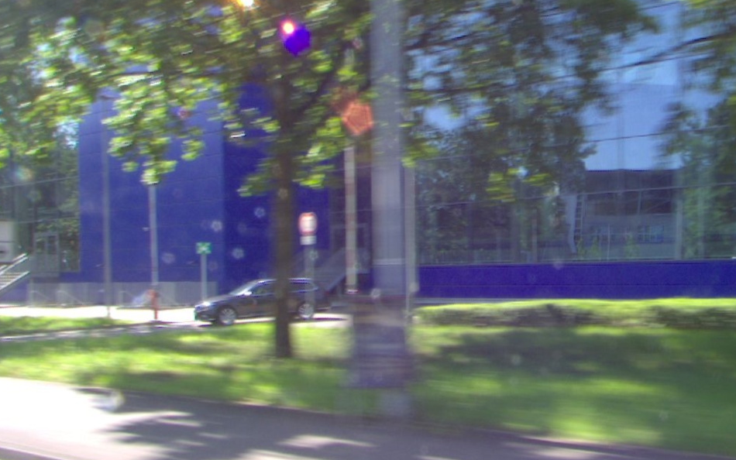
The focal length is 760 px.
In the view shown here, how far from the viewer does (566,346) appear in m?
14.5

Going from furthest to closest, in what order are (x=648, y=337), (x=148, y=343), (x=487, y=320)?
(x=487, y=320)
(x=148, y=343)
(x=648, y=337)

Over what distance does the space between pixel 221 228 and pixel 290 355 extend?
80.2 feet

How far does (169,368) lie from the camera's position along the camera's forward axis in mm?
13102

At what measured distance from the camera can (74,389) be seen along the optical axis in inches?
430

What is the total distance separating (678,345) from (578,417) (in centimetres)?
753

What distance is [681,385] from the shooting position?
371 inches

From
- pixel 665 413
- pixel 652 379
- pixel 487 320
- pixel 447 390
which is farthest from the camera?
pixel 487 320

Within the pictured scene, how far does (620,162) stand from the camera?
3183 cm

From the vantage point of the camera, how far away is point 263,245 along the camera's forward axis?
39.7m

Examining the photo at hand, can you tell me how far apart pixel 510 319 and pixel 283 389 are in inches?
414

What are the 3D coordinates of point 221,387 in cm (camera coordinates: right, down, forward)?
(-184, 195, 1005)

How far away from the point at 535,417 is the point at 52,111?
1366cm

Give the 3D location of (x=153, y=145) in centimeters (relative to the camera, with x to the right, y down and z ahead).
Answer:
(-468, -177, 1820)

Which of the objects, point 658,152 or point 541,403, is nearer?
point 541,403

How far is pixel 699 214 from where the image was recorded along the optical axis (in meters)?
44.5

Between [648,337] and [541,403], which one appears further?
[648,337]

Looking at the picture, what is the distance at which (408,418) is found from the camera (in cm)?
747

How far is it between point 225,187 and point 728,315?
89.6 feet

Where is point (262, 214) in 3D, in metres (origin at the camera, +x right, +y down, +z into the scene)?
(-5.12, -0.68, 39.76)

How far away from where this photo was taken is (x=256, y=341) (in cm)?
1842

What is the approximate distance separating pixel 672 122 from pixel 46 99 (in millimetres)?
12135

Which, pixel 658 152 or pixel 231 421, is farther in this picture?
pixel 658 152
